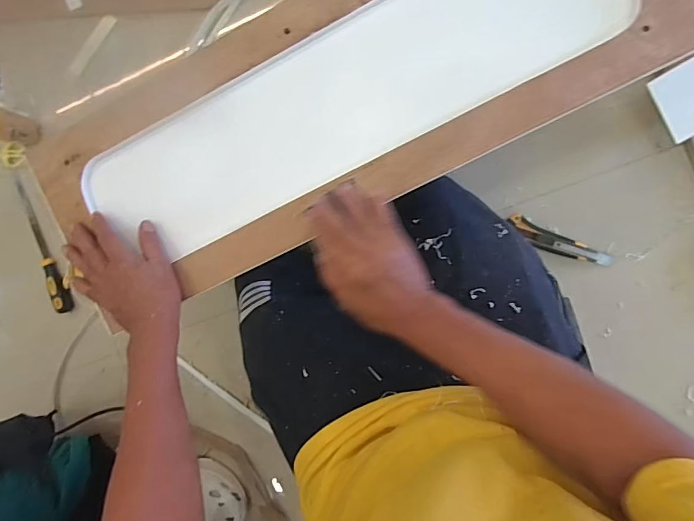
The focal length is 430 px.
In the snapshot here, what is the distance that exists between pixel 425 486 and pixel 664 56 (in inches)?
18.22

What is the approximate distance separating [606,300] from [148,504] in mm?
719

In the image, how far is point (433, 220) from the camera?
0.579m

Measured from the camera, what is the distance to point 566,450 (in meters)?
0.356

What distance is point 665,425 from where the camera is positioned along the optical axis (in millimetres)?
335

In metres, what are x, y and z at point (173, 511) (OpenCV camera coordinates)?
(-0.138, 0.198, 0.333)

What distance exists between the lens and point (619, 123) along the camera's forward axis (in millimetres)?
679

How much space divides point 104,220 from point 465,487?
45.7 centimetres

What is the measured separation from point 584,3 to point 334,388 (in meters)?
0.485

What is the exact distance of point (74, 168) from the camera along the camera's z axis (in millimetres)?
492

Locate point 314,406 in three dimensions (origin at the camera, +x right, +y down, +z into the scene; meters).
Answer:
(-0.039, 0.173, 0.511)

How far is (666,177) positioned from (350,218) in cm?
54.9

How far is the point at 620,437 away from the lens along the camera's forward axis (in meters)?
0.338

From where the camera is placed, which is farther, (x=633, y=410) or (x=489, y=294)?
(x=489, y=294)

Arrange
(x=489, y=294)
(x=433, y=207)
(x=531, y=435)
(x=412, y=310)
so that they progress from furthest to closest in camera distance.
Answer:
(x=433, y=207) > (x=489, y=294) > (x=412, y=310) > (x=531, y=435)

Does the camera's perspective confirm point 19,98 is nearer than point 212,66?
No

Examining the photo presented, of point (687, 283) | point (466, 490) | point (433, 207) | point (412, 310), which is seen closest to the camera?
point (466, 490)

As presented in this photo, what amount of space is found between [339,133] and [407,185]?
12.3 centimetres

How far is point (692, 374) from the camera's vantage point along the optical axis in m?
0.741

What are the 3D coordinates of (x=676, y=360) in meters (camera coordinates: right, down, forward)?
(0.533, 0.163, 0.742)

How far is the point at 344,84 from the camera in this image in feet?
1.661

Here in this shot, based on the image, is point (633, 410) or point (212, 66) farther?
point (212, 66)

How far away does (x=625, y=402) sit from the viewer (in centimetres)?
34.7
